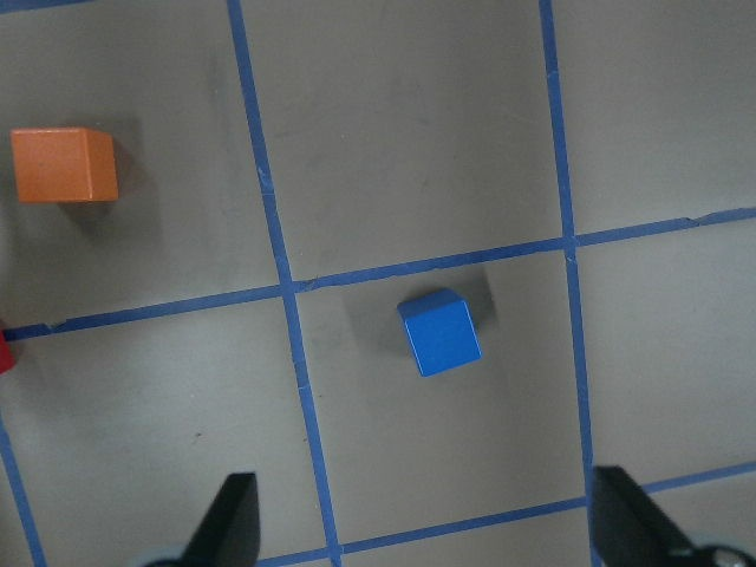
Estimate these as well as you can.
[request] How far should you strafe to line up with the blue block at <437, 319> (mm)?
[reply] right: 30 mm
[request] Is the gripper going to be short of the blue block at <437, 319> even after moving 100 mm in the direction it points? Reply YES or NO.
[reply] YES
